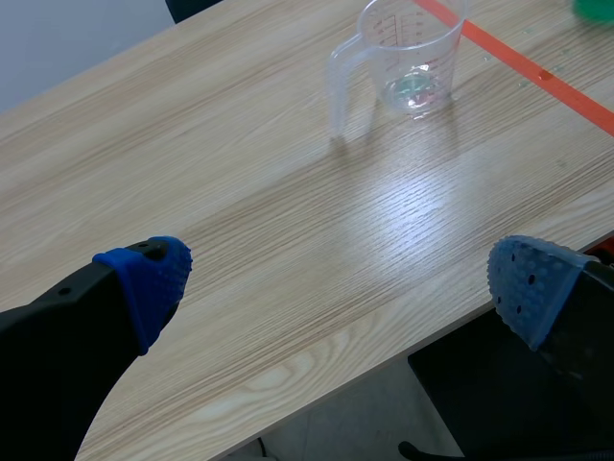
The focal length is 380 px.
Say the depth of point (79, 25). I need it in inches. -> around 28.7 inches
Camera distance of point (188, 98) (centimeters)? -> around 48.1 centimeters
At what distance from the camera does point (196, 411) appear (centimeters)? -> around 28.3 centimeters
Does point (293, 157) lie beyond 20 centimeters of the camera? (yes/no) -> yes
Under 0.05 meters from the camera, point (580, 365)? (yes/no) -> no
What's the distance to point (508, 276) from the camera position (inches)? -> around 4.0 inches
